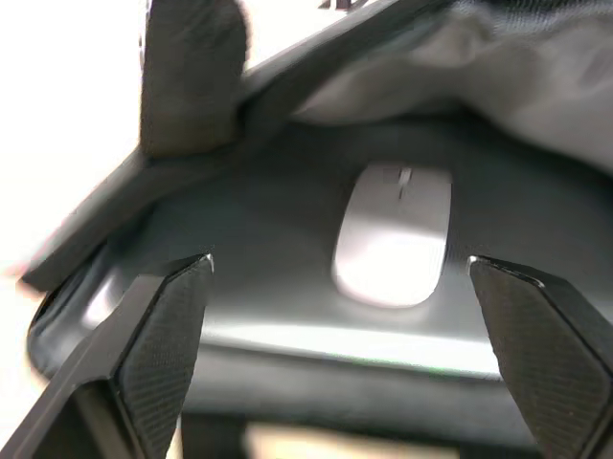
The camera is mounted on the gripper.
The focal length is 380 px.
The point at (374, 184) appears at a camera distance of 21 centimeters.
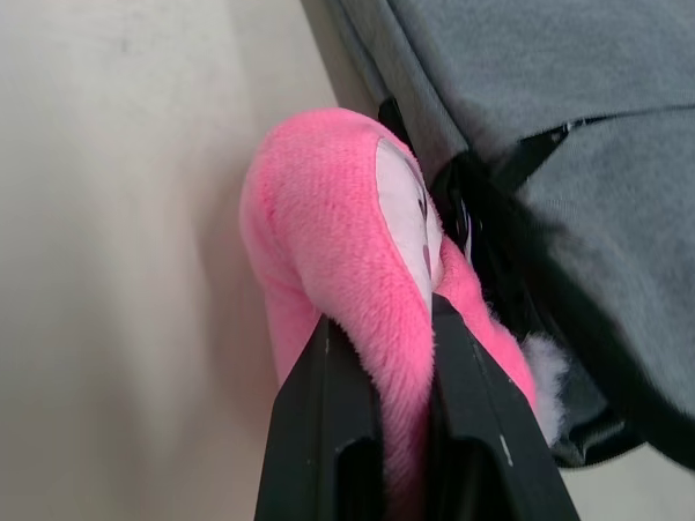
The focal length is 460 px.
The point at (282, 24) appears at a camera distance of 17 centimeters.
